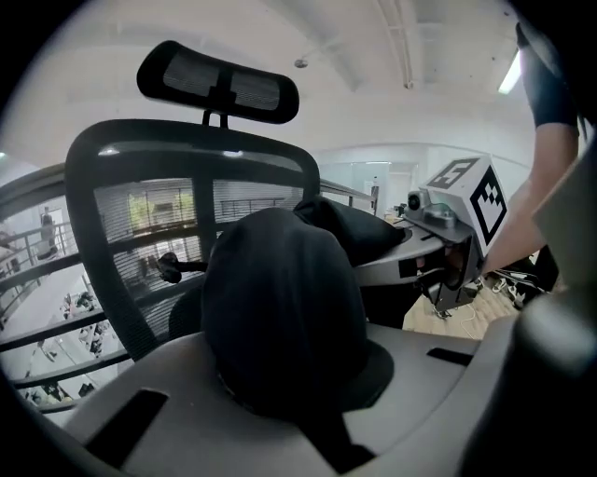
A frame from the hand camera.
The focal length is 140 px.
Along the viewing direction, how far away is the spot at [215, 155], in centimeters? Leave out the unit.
23.9
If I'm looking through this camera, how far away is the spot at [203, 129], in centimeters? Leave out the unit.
20.3
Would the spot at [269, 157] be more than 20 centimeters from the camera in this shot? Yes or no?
Yes
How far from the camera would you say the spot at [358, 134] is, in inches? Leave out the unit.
100.5
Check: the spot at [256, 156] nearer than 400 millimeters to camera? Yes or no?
Yes
